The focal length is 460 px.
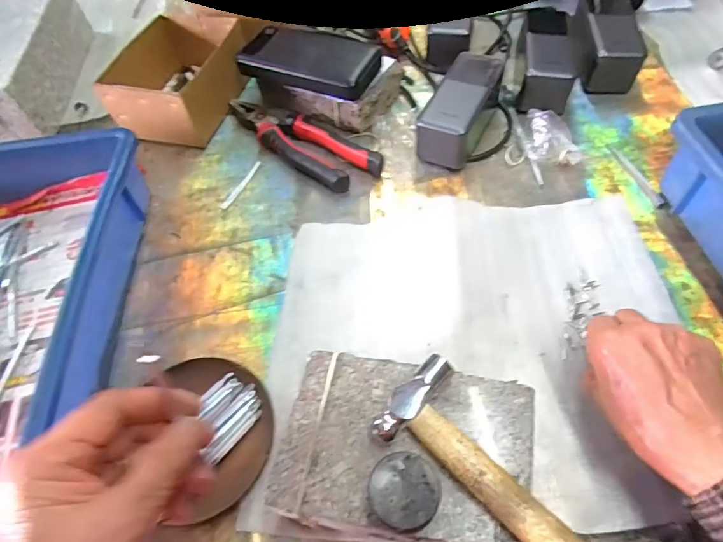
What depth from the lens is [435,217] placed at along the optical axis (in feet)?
1.32

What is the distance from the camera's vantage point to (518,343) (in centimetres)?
36.7

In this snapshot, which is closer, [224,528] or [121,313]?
[224,528]

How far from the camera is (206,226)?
0.46m

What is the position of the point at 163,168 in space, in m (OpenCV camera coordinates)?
(-0.222, -0.115, 0.514)

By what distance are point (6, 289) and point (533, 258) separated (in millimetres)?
483

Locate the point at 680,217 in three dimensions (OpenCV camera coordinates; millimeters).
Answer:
(287, -48, 412)

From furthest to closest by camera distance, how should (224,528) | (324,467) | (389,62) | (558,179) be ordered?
1. (389,62)
2. (558,179)
3. (224,528)
4. (324,467)

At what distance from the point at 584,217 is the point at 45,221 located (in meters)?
0.55

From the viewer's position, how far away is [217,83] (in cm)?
52.3

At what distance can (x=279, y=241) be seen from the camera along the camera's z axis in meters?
0.44

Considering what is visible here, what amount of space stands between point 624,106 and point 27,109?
2.210 ft

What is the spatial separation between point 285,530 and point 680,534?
0.813 ft

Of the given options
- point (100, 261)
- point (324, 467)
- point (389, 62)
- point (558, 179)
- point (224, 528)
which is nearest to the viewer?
point (324, 467)

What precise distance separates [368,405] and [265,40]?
0.43 meters

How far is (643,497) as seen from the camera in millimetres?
299

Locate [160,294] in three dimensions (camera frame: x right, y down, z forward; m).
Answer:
(-0.187, 0.022, 0.425)

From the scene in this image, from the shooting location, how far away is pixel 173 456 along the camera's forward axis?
0.700 feet

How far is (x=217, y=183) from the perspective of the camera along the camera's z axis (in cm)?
49.5

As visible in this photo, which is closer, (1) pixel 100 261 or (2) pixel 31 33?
(1) pixel 100 261

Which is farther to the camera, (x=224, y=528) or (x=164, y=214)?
(x=164, y=214)

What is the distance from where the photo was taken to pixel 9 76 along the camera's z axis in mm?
497

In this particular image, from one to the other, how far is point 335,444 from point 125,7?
2.453 feet
